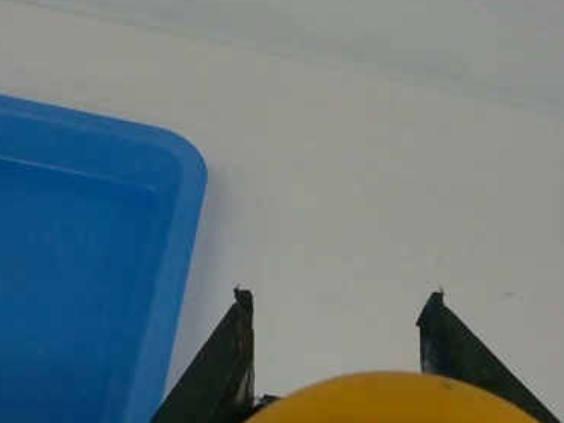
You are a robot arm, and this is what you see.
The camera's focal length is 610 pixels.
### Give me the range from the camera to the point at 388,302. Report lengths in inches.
13.9 in.

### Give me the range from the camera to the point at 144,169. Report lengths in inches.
14.1 in.

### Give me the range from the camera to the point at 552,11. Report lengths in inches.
20.2 in.

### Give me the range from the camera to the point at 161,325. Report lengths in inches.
10.8 in.

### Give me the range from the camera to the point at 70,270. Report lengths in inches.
12.4 in.

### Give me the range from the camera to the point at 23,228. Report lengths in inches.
12.8 in.

